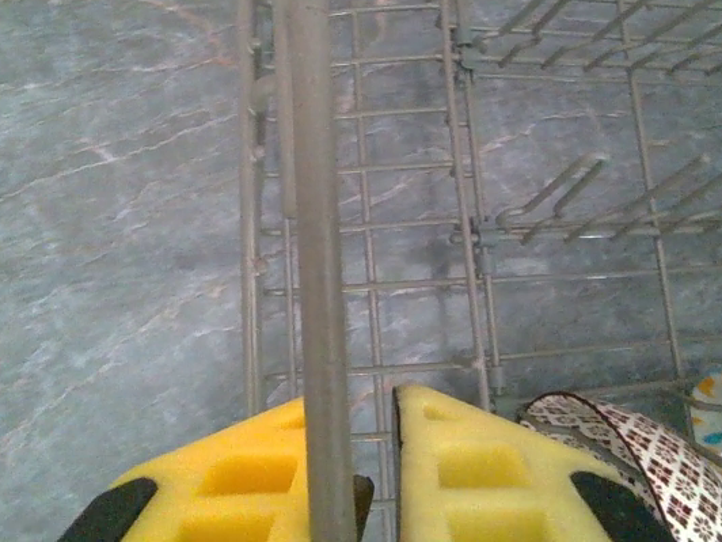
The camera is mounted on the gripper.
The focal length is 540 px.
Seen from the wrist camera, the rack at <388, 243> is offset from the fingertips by 0.5 cm to the right.
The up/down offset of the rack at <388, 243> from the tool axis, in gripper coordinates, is 7.7 cm down.
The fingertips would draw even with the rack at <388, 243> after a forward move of 20.3 cm.
